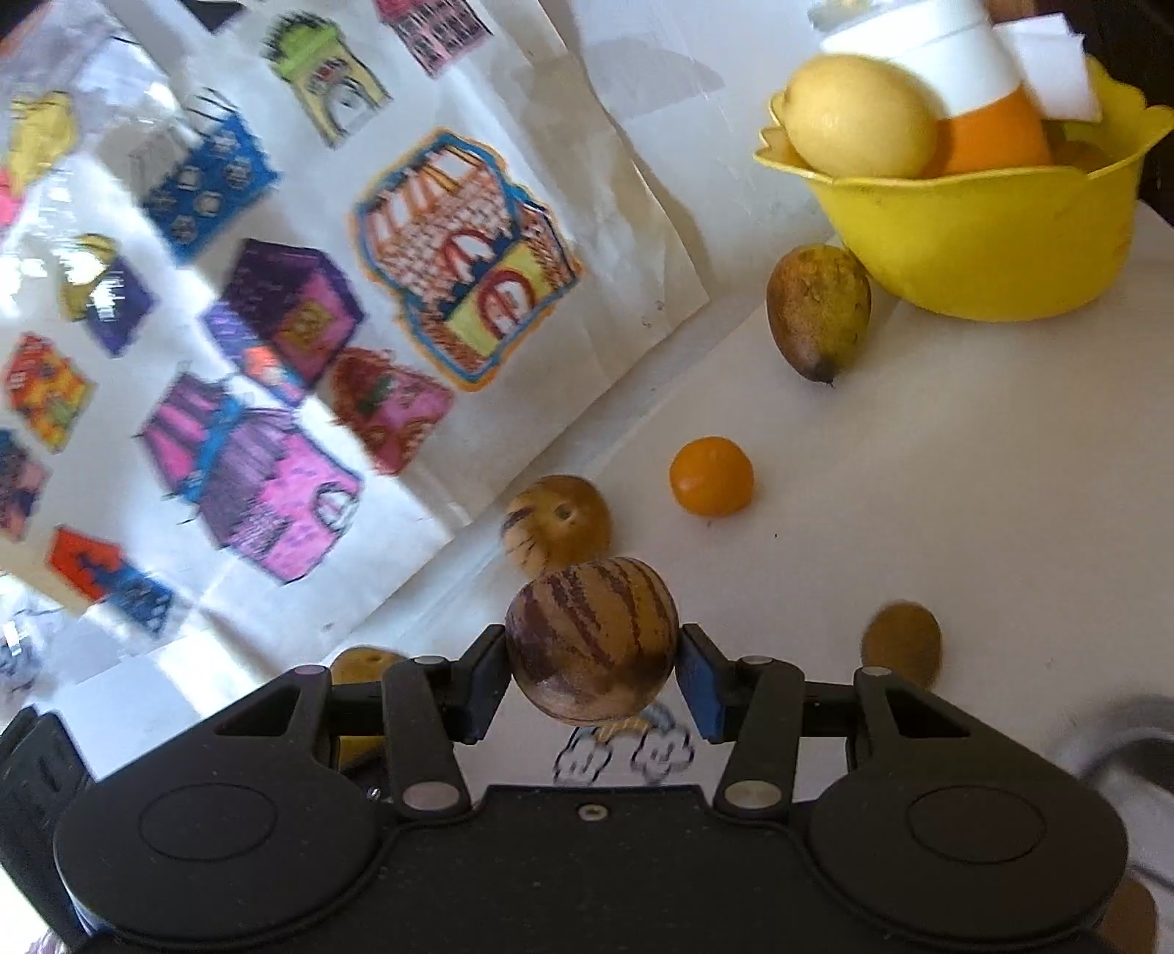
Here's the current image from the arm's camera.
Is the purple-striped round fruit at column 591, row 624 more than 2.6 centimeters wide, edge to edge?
Yes

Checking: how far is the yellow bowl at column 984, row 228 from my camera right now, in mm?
140 millimeters

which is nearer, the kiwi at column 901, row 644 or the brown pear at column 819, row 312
The kiwi

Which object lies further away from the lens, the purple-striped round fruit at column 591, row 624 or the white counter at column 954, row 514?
The white counter

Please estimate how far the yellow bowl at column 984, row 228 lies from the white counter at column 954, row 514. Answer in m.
0.107 meters

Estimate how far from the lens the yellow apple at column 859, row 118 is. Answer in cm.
13.3 centimeters

